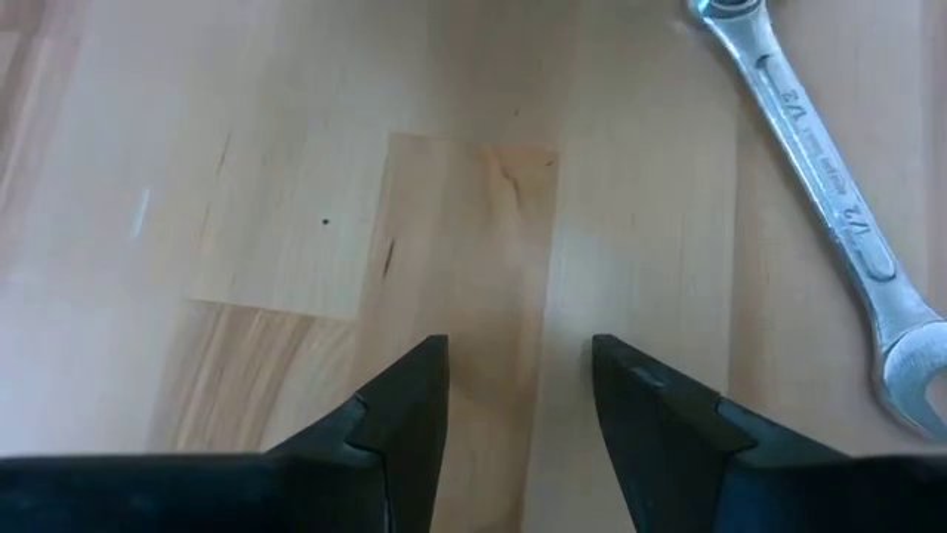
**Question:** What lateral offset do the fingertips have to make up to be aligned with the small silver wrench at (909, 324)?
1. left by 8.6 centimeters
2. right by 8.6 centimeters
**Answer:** 2

